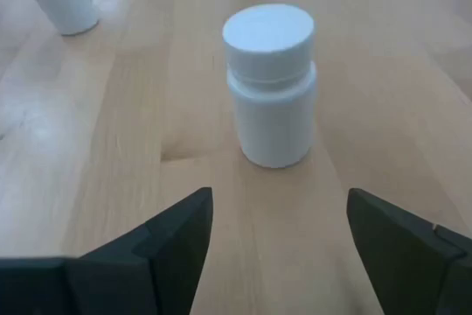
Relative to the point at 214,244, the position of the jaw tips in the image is higher.
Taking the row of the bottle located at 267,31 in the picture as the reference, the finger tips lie below it.
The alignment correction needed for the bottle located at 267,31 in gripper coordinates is 0.6 centimetres left and 6.3 centimetres up.
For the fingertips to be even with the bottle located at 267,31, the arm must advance 2.7 centimetres.
